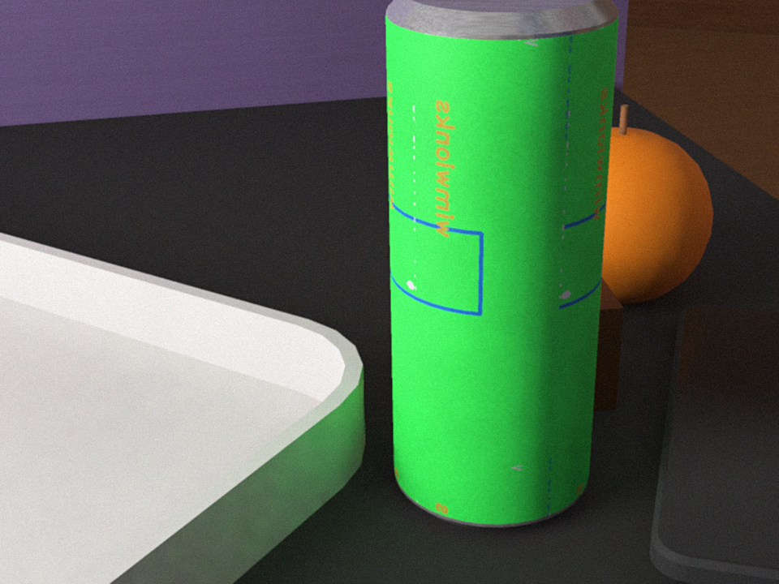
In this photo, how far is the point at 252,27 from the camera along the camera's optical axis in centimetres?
64.4

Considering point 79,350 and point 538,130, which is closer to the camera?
point 538,130

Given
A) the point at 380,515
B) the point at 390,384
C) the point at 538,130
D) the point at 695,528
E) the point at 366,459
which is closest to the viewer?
the point at 538,130

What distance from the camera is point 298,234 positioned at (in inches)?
19.40

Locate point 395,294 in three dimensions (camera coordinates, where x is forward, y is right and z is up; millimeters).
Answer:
(296, 2, -1)

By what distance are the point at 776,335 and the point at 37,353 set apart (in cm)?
24.3

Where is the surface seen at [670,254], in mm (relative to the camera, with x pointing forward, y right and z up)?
(398, 94, 13)

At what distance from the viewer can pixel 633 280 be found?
15.79 inches

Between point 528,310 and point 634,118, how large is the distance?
37.8cm

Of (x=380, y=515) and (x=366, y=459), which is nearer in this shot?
(x=380, y=515)

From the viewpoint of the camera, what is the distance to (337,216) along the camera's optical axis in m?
0.511

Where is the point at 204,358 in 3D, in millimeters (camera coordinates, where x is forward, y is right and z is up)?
(388, -60, -22)

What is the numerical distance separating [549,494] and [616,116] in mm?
370

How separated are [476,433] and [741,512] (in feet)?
0.233

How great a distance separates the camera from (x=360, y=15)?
0.654 meters

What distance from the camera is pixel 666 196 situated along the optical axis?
39.4 cm

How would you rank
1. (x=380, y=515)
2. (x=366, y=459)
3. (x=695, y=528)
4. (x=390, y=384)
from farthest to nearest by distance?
(x=390, y=384), (x=366, y=459), (x=380, y=515), (x=695, y=528)

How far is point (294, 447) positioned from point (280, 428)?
49 mm

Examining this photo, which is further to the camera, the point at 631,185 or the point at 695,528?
the point at 631,185

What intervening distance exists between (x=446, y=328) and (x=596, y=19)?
0.079 m

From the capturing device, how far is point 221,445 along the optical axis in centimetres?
34.2

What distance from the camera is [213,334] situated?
381 millimetres

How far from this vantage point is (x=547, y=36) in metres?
0.251
